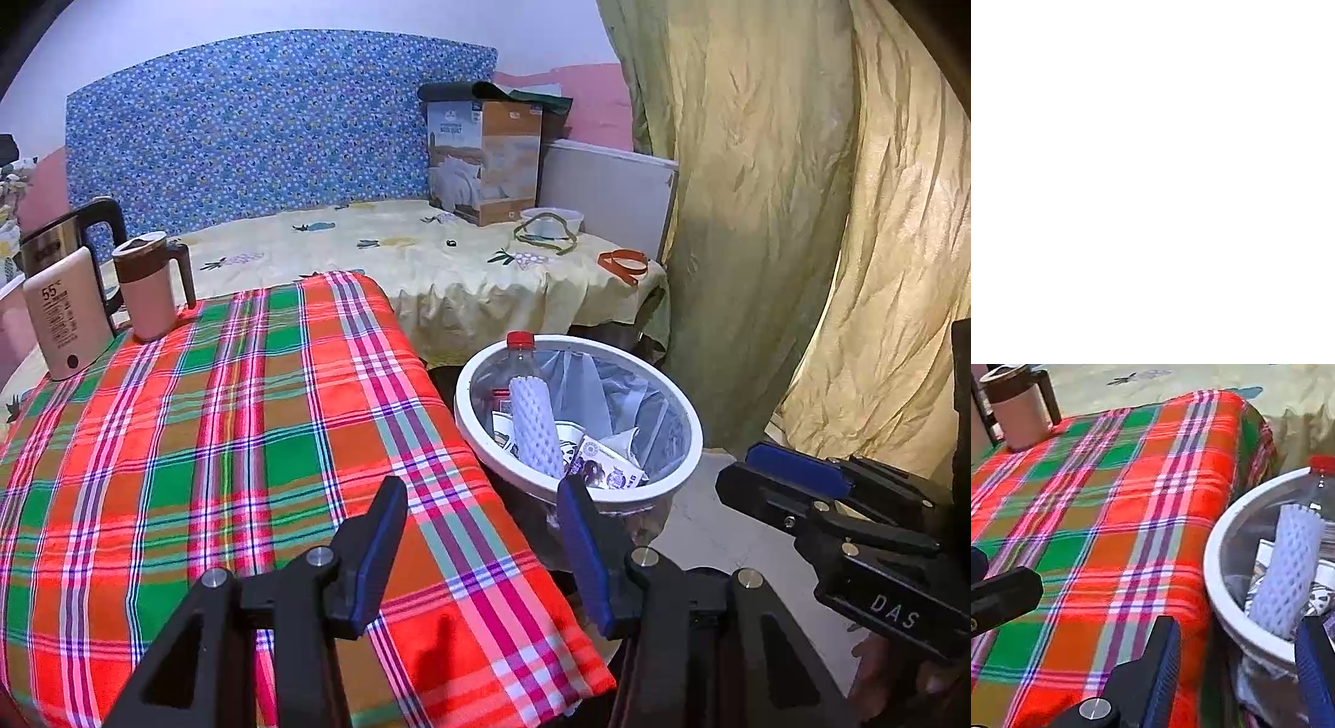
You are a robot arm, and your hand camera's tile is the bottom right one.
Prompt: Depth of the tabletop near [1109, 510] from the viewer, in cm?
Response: Relative to the camera, the tabletop near [1109, 510] sits at a depth of 41.6 centimetres.

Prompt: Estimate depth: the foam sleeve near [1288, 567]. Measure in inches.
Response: Measured from the camera, the foam sleeve near [1288, 567] is 11.7 inches away.

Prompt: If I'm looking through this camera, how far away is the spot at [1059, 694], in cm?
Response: The spot at [1059, 694] appears at a camera distance of 25.4 centimetres.

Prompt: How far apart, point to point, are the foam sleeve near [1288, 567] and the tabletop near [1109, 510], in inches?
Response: As the crow flies, the foam sleeve near [1288, 567] to the tabletop near [1109, 510] is 7.6 inches.

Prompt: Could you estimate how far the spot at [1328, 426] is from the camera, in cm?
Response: Looking through the camera, the spot at [1328, 426] is about 67.6 centimetres away.

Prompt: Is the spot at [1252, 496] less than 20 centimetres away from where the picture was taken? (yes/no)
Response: No

